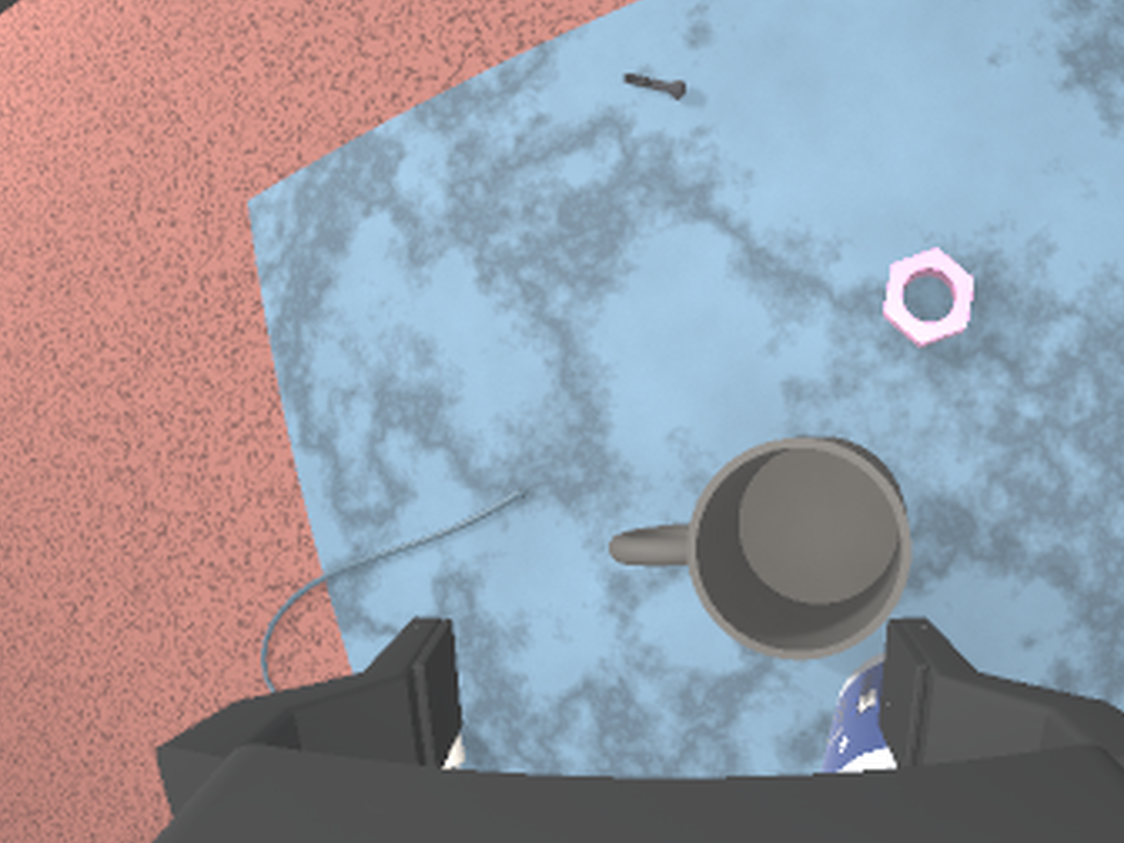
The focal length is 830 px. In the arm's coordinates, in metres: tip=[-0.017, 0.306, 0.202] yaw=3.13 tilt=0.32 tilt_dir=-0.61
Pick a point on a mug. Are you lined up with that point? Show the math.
Mug: pixel (791, 546)
Where the gripper would land: (788, 549)
Error right in the image ≈ 0.000 m
Error up in the image ≈ 0.001 m
Image right, in the arm's axes = (cos(yaw), sin(yaw)) = (cos(3.13), sin(3.13)) = (-1.000, 0.012)
Image up, in the arm's axes = (-sin(yaw), cos(yaw)) = (-0.012, -1.000)
Move = error right * image right + error up * image up = 0.000 * (-1.000, 0.012) + 0.001 * (-0.012, -1.000) = (0.000, -0.001) m
Goal = tip + move = (-0.017, 0.306) + (0.000, -0.001) = (-0.017, 0.305) m
Length of the move = sqrt(0.000^2 + (-0.001)^2) = 0.001 m
Lined up (within 0.02 m)? 0.001 < 0.02, so yes
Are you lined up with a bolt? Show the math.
Bolt: pixel (657, 85)
Where the gripper would land: (788, 549)
Error right in the image ≈ -0.055 m
Error up in the image ≈ 0.196 m
Image right, in the arm's axes = (cos(yaw), sin(yaw)) = (cos(3.13), sin(3.13)) = (-1.000, 0.012)
Image up, in the arm's axes = (-sin(yaw), cos(yaw)) = (-0.012, -1.000)
Move = error right * image right + error up * image up = -0.055 * (-1.000, 0.012) + 0.196 * (-0.012, -1.000) = (0.053, -0.197) m
Goal = tip + move = (-0.017, 0.306) + (0.053, -0.197) = (0.036, 0.109) m
Length of the move = sqrt(0.053^2 + (-0.197)^2) = 0.204 m
Lined up (within 0.02 m)? 0.204 >= 0.02, so no
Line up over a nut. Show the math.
Nut: pixel (928, 269)
Where the gripper would land: (788, 549)
Error right in the image ≈ 0.056 m
Error up in the image ≈ 0.108 m
Image right, in the arm's axes = (cos(yaw), sin(yaw)) = (cos(3.13), sin(3.13)) = (-1.000, 0.012)
Image up, in the arm's axes = (-sin(yaw), cos(yaw)) = (-0.012, -1.000)
Move = error right * image right + error up * image up = 0.056 * (-1.000, 0.012) + 0.108 * (-0.012, -1.000) = (-0.057, -0.107) m
Goal = tip + move = (-0.017, 0.306) + (-0.057, -0.107) = (-0.074, 0.199) m
Length of the move = sqrt((-0.057)^2 + (-0.107)^2) = 0.121 m
Lined up before moving (within 0.02 m)? 0.121 >= 0.02, so no
